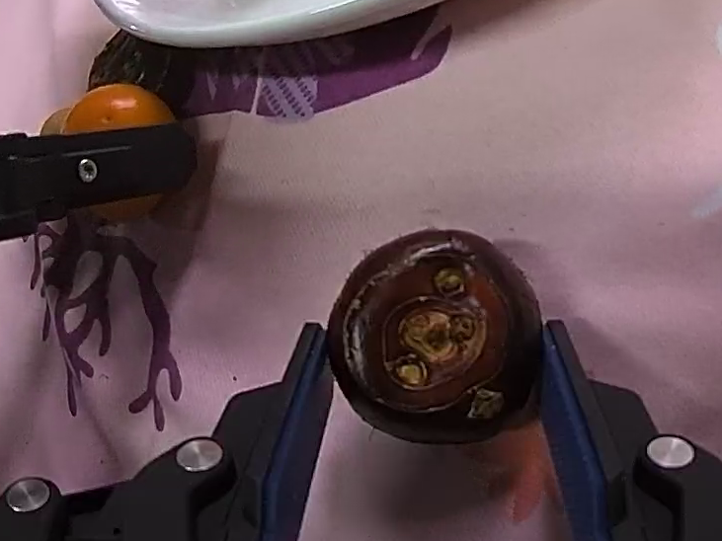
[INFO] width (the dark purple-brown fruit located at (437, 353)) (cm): 4.0
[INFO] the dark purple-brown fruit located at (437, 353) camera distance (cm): 10.8
